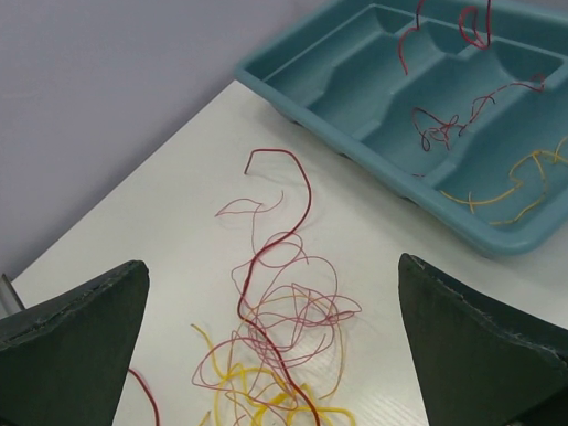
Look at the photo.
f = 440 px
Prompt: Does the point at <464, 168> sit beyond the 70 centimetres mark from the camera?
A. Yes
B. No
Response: B.

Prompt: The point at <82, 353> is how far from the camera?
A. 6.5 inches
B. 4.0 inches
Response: B.

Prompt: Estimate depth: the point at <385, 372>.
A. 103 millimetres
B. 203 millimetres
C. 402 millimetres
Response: C.

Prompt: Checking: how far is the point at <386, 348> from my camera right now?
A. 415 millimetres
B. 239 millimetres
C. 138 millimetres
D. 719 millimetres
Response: A.

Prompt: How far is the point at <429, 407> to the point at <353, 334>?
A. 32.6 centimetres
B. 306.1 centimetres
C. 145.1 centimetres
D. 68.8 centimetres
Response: A.

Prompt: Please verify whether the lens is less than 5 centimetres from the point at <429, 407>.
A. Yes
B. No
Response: B.

